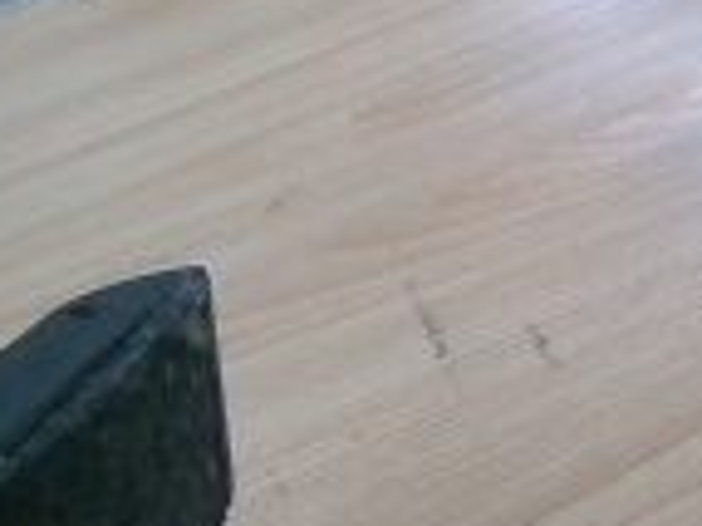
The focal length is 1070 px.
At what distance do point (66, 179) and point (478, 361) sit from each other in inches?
6.48

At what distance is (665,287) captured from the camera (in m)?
0.237

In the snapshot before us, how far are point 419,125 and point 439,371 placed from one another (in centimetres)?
9.9

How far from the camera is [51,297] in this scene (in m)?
0.306

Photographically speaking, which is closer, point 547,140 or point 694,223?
point 694,223

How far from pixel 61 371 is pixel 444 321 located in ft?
0.572

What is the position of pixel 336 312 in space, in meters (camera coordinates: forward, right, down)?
(0.266, -0.003, 0.012)

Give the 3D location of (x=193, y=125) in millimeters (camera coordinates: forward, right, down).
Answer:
(352, -47, -43)

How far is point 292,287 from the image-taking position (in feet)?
0.914

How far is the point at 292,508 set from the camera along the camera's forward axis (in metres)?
0.226

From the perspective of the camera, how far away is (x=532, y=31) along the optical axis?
336mm

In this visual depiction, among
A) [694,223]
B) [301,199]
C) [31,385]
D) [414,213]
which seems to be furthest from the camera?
[301,199]

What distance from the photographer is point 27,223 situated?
1.107 feet

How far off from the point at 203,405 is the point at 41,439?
2.1cm

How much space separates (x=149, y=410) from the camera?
8.7cm

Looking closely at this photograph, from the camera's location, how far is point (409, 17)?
365mm

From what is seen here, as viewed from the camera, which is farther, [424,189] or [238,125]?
[238,125]

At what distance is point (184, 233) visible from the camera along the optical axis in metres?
0.309

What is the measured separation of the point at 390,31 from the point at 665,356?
0.585 ft

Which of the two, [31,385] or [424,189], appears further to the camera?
[424,189]

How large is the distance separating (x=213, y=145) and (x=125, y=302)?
0.251m

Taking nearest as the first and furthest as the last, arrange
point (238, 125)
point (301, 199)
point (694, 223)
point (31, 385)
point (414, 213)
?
1. point (31, 385)
2. point (694, 223)
3. point (414, 213)
4. point (301, 199)
5. point (238, 125)

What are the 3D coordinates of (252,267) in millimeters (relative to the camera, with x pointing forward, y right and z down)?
(289, -24, 1)
